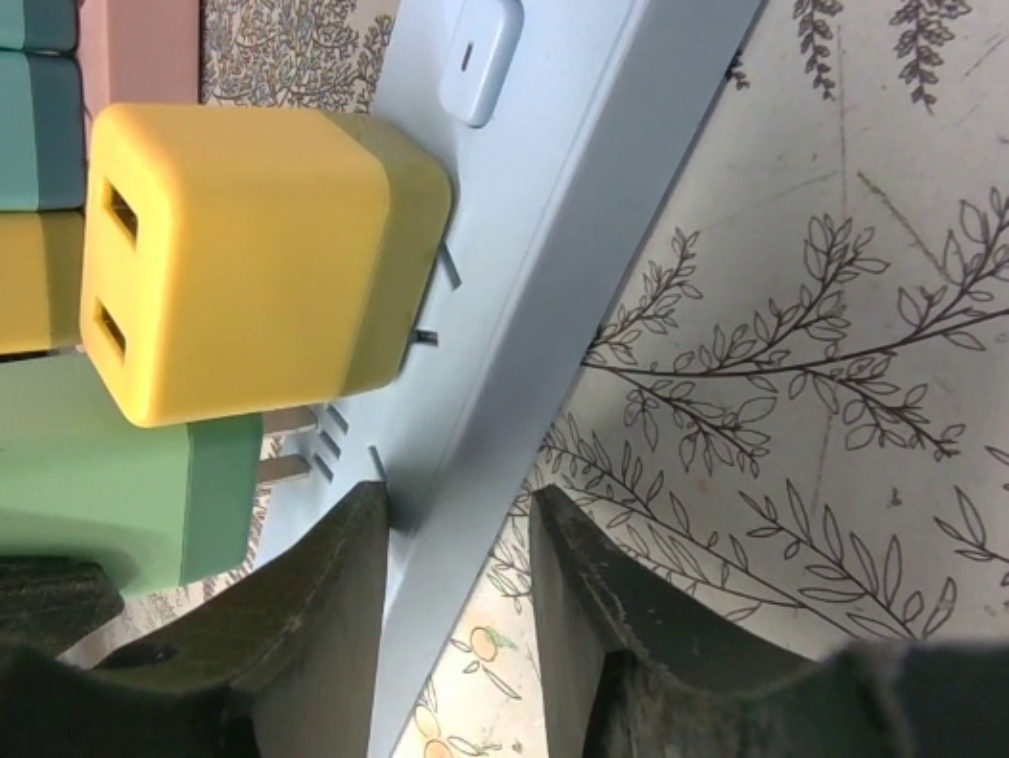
closer one (the pink power strip seen at x=137, y=20, the yellow plug seen at x=267, y=212): yellow plug
width of the yellow plug seen at x=267, y=212 (cm): 5
